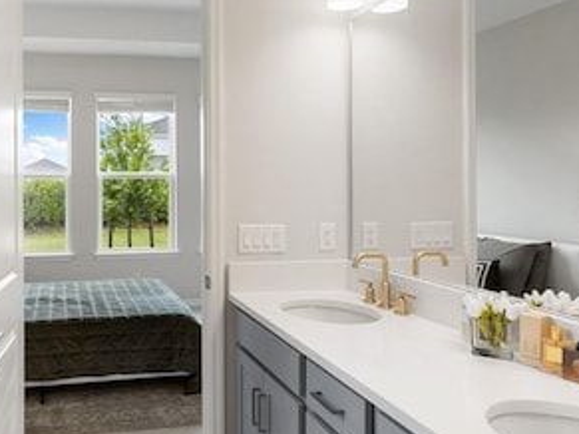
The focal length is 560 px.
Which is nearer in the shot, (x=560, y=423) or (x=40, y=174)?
(x=560, y=423)

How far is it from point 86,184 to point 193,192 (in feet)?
3.73

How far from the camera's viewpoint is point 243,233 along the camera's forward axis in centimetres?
234

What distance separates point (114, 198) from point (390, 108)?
3.88m

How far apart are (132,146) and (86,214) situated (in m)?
0.85

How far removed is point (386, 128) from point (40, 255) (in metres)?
4.07

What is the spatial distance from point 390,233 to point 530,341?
31.0 inches

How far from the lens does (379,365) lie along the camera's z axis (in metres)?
1.52

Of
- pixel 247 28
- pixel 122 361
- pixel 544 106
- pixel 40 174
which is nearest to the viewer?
pixel 544 106

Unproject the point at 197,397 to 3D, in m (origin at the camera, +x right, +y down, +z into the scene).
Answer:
(-0.58, 1.11, 3.46)

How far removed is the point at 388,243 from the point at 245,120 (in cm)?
75

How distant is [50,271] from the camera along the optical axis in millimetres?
5208

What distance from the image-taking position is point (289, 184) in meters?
2.43

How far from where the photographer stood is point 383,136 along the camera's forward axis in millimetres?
2374

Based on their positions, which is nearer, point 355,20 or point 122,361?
point 355,20

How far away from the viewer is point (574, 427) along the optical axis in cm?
134

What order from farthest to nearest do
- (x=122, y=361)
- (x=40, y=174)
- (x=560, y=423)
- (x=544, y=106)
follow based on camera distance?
(x=40, y=174)
(x=122, y=361)
(x=544, y=106)
(x=560, y=423)

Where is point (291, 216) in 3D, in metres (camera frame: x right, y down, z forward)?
(-0.01, -0.01, 2.44)

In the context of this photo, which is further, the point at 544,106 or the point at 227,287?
the point at 227,287

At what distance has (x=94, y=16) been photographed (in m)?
4.50

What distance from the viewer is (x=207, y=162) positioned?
228 centimetres

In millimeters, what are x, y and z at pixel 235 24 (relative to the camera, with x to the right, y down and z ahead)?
(-232, -804, 2287)

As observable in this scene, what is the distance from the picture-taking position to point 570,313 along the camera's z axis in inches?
63.8
